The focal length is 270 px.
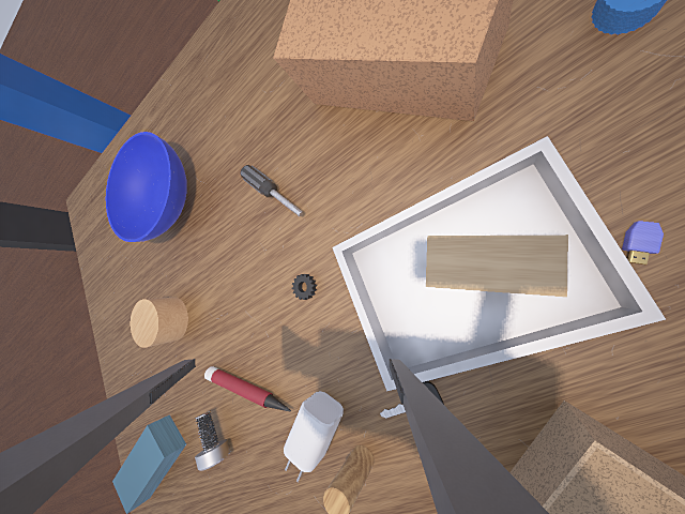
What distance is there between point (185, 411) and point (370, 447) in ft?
0.75

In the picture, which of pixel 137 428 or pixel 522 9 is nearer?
pixel 522 9

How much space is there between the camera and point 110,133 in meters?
1.40

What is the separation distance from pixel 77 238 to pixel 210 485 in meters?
0.44

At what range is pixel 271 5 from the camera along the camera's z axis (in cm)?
29.5

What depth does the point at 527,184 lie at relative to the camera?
0.596ft

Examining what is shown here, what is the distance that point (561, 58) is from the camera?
0.591ft

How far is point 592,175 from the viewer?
17.0cm

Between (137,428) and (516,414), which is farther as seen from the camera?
(137,428)

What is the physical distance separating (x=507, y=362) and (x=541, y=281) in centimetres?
7.4

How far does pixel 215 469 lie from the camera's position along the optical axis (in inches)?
11.40

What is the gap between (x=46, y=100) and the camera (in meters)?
1.18

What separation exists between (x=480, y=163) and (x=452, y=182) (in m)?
0.02

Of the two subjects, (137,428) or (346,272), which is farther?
(137,428)

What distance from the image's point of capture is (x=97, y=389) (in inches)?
68.52

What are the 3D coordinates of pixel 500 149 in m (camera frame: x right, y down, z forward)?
(0.113, -0.077, 0.192)

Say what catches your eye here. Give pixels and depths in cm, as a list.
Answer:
- cylinder [348,482]: 18.4 cm
- screwdriver [265,186]: 26.2 cm
- block [499,263]: 14.8 cm
- gear [309,286]: 24.5 cm
- plug [313,432]: 20.3 cm
- marker [244,389]: 26.3 cm

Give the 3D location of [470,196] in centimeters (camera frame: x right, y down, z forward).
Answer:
(9.3, -4.4, 19.6)
